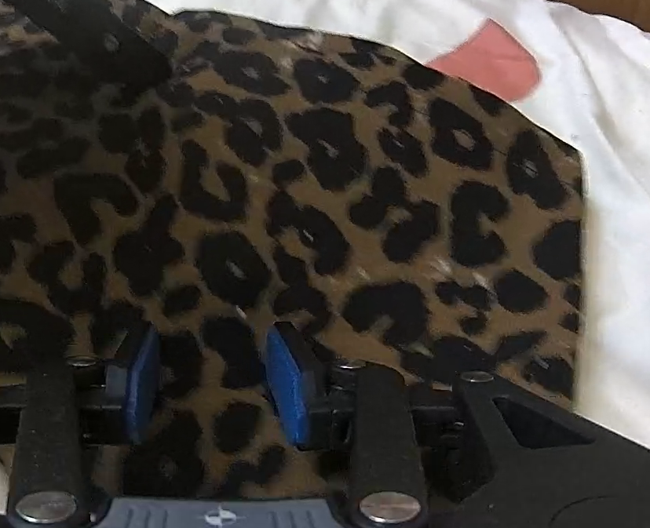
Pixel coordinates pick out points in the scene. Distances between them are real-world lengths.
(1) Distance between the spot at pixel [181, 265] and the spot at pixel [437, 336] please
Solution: About 8.0 centimetres.
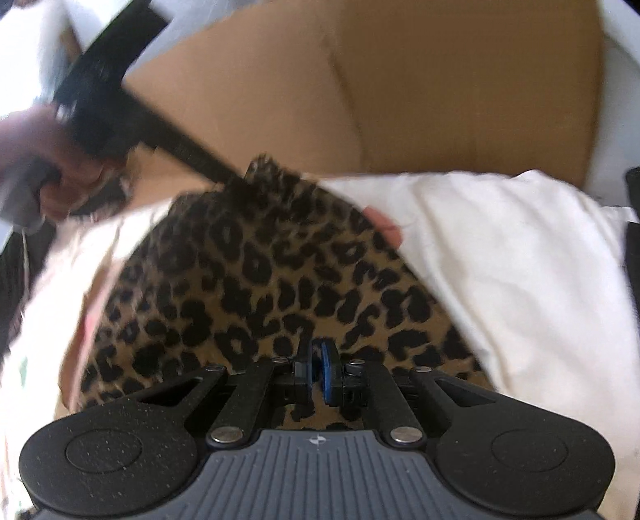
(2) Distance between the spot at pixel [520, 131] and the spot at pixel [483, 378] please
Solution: About 20.5 centimetres.
